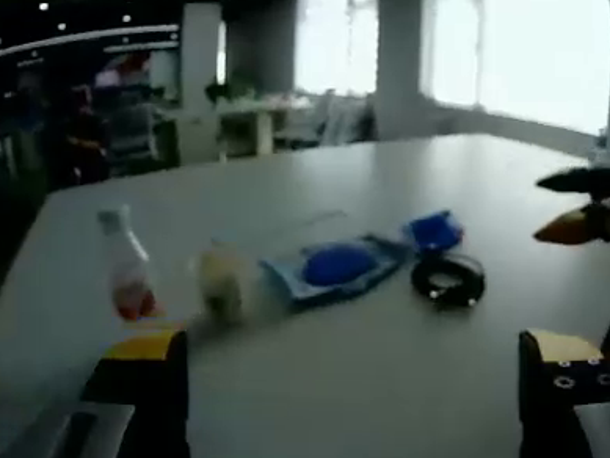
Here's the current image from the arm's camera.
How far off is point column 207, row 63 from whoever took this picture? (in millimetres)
Somewhere near 5073 millimetres.
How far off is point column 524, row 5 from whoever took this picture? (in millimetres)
Roughly 1677 millimetres from the viewpoint.
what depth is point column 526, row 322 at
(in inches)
About 14.0 inches from the camera.
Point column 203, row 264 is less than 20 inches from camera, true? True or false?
true
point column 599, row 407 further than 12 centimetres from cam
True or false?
true
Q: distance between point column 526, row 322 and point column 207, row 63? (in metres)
Looks like 5.911 metres.
